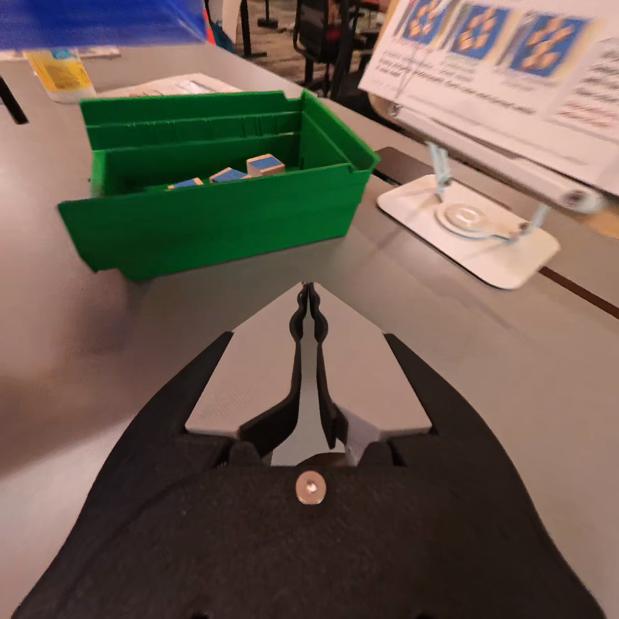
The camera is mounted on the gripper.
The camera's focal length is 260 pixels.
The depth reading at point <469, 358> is 256 millimetres.
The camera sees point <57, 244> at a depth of 304 millimetres.
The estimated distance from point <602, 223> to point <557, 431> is 174 millimetres.
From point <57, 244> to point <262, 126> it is 306 millimetres.
